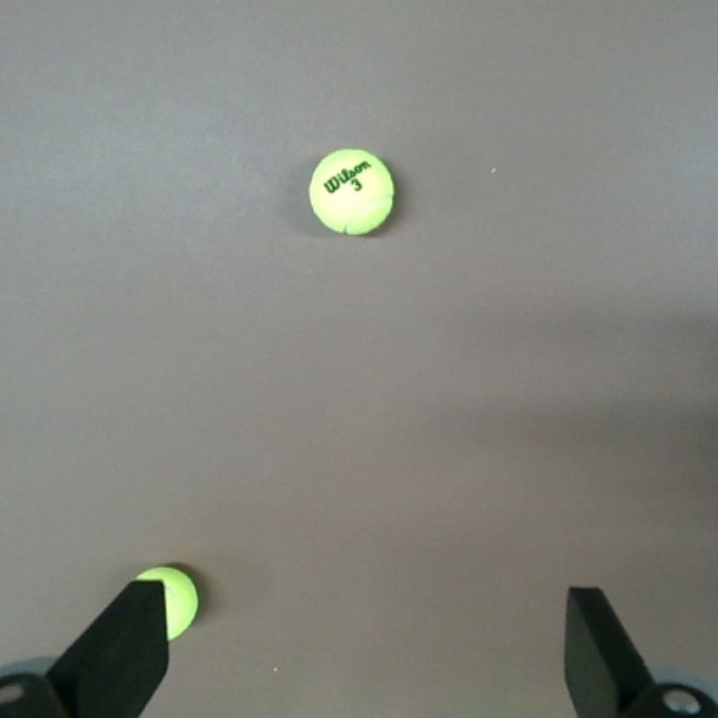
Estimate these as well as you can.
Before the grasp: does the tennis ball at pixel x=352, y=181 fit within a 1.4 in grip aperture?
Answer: no
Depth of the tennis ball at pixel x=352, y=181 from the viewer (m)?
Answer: ~0.53 m
